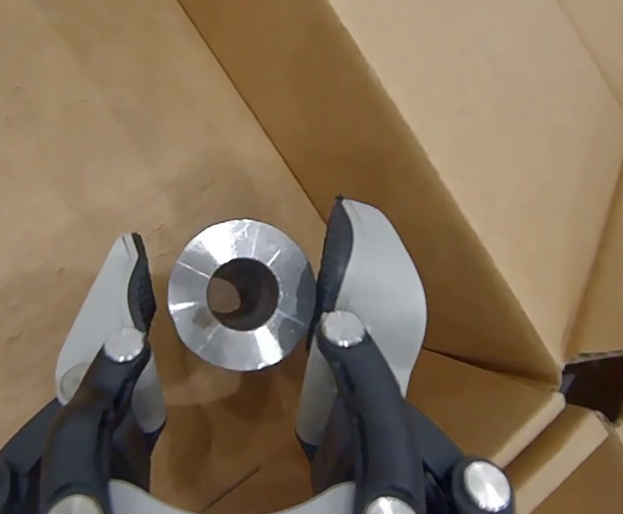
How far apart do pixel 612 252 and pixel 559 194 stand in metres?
0.034

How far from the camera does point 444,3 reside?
0.132 m

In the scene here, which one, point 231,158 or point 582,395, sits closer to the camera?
point 582,395

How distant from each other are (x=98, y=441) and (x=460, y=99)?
0.118 m

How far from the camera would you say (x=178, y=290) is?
100 mm

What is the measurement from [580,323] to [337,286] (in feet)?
0.236

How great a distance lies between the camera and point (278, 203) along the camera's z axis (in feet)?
0.531

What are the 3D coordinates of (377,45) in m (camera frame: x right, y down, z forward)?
(0.016, -0.053, 0.107)

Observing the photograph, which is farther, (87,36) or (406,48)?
(87,36)

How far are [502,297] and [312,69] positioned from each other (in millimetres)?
80

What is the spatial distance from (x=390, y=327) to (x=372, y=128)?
0.053 meters

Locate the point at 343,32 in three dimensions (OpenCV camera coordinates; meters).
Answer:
(0.007, -0.055, 0.103)

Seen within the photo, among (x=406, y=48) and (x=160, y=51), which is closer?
(x=406, y=48)

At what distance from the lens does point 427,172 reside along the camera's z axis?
0.111 meters

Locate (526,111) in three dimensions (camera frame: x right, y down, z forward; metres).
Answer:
(0.067, -0.046, 0.141)

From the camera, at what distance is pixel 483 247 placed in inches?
4.43

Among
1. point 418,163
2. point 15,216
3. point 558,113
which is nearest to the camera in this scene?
point 418,163

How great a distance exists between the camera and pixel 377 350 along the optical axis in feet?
0.298

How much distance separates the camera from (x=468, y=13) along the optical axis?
0.460 feet

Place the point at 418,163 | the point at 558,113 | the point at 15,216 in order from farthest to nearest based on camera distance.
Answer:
the point at 558,113
the point at 15,216
the point at 418,163

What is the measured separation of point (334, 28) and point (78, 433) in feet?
0.341

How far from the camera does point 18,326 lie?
5.23 inches

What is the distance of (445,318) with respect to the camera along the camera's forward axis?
14.1cm
